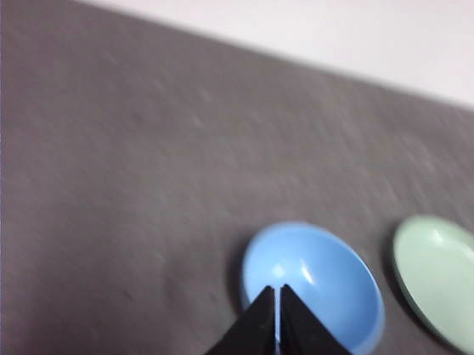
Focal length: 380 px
**gripper has to go left to reach the blue bowl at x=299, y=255?**
No

**how far till the fingertips are even with the blue bowl**
~250mm

